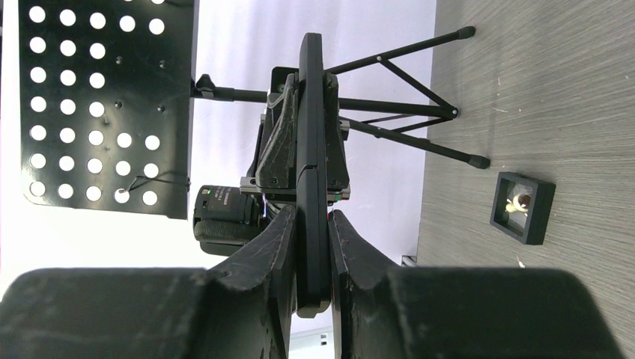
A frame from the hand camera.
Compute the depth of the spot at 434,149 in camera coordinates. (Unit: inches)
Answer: About 18.5 in.
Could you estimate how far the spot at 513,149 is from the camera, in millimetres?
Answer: About 407 mm.
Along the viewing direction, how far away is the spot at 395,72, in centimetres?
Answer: About 52.5 cm.
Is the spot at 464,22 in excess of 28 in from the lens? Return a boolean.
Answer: False
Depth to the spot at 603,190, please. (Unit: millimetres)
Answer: About 283 mm.
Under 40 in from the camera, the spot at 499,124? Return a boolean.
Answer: True
